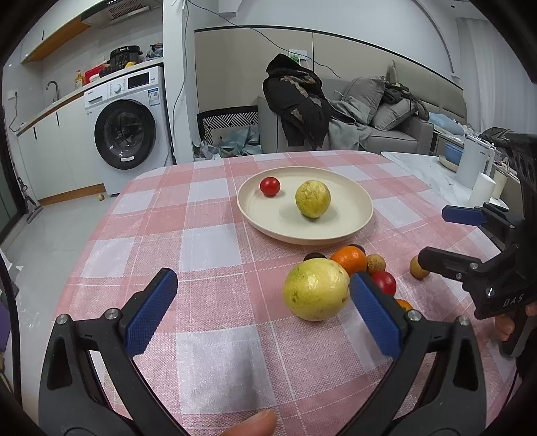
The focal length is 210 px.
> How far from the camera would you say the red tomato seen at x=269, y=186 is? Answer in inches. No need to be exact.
Roughly 14 inches.
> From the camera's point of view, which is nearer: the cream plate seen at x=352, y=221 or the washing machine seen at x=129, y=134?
It's the cream plate.
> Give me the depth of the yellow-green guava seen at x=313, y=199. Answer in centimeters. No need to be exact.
Roughly 29 centimeters.
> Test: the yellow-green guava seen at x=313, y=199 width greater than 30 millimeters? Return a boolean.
True
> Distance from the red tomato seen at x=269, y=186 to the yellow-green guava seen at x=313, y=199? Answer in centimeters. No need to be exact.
About 10 centimeters, straight-line.
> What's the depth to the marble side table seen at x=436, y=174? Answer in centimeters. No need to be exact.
Around 75 centimeters.
